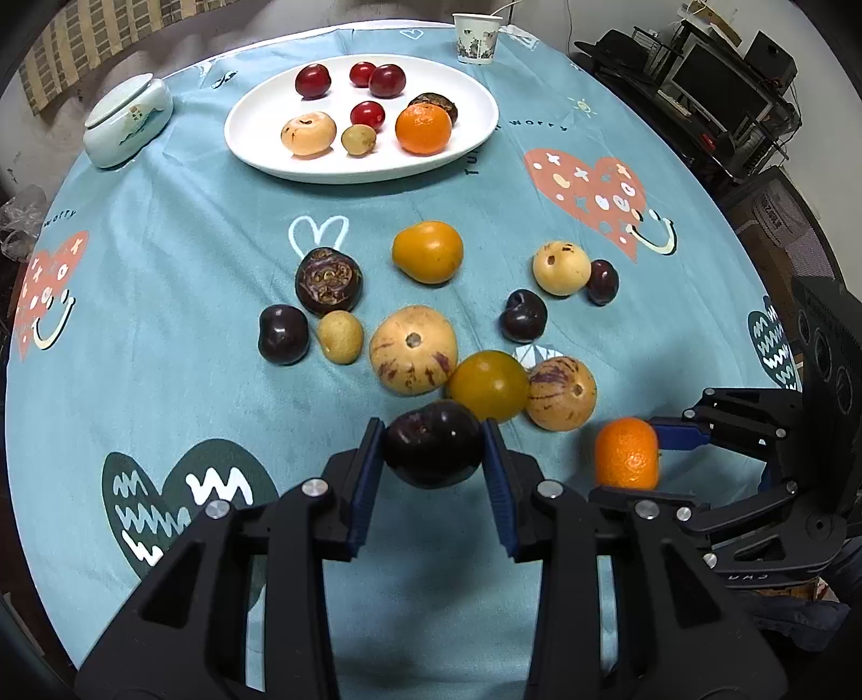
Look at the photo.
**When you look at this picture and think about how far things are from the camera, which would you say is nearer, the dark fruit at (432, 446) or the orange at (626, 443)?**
Should be the dark fruit.

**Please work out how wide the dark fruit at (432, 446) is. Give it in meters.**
0.034 meters

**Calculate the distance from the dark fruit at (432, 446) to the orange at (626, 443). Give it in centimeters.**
Approximately 9.7 centimeters.

